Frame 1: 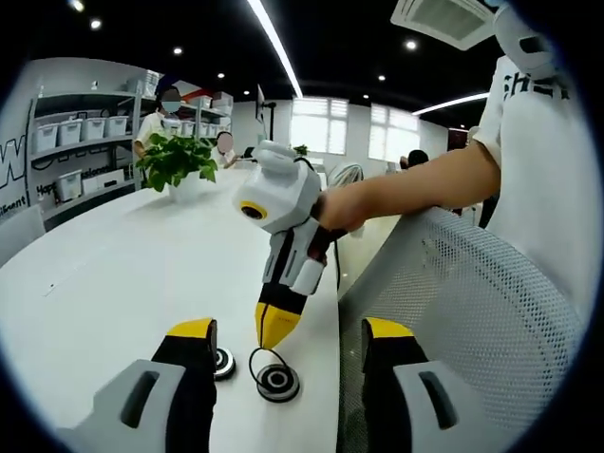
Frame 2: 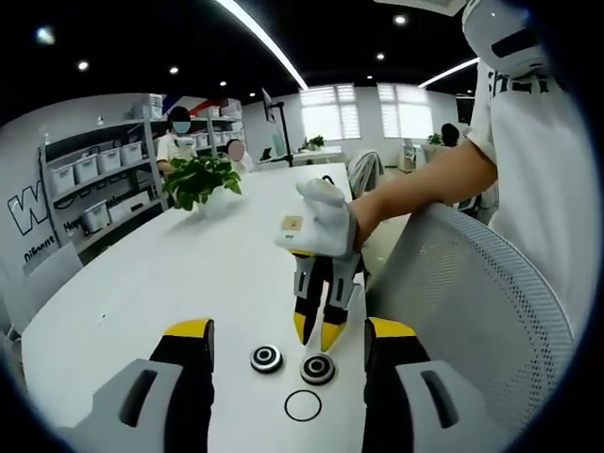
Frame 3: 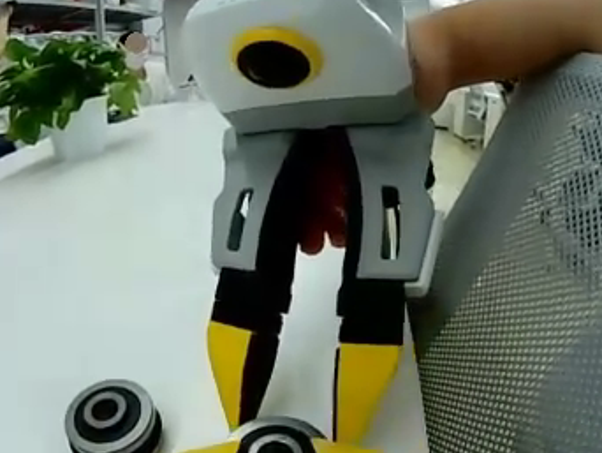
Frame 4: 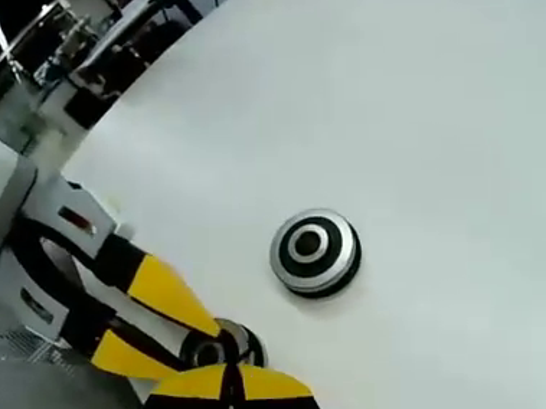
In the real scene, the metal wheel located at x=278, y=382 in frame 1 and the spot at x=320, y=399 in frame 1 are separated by 4.9 cm, point to point.
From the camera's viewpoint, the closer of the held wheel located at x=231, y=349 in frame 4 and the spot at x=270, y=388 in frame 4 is the spot at x=270, y=388 in frame 4.
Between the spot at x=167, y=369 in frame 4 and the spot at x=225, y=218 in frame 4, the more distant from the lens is the spot at x=225, y=218 in frame 4.
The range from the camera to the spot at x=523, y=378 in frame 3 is 13.1 cm.
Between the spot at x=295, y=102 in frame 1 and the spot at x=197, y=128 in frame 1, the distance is 335.2 cm.
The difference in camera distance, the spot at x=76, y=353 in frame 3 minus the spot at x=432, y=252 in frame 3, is 5.8 cm.
